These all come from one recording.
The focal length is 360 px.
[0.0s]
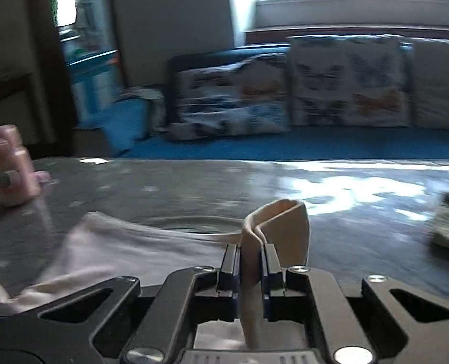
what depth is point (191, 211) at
2 feet

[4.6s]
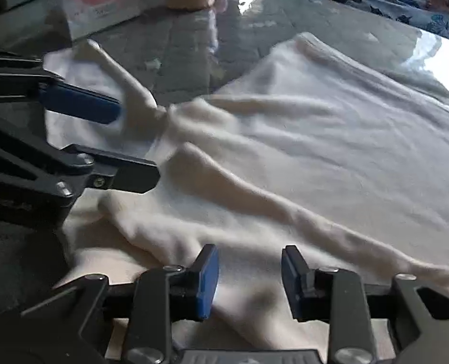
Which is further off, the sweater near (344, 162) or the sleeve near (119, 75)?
the sleeve

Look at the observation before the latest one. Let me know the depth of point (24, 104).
9 feet

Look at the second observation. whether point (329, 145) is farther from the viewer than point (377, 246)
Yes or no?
yes

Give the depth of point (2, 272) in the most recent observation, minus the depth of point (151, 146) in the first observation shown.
-5 feet

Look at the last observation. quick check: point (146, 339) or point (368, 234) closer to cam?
point (146, 339)

